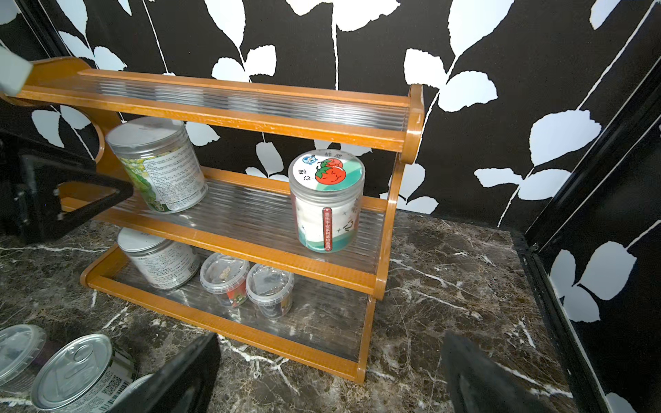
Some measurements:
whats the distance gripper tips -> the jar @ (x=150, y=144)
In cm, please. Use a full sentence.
The separation between the fingertips and the jar @ (x=150, y=144) measures 30 centimetres.

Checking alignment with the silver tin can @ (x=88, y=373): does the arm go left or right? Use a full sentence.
With the gripper as reference, the silver tin can @ (x=88, y=373) sits to the left.

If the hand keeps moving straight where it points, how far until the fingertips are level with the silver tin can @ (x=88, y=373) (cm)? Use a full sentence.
Depth-wise, along the approach, the silver tin can @ (x=88, y=373) lies in front of the fingers by 10 centimetres.

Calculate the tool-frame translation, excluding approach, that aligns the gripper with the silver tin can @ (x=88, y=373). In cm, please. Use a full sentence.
The sideways and vertical offset from the gripper's axis to the silver tin can @ (x=88, y=373) is 29 centimetres to the left and 19 centimetres down.

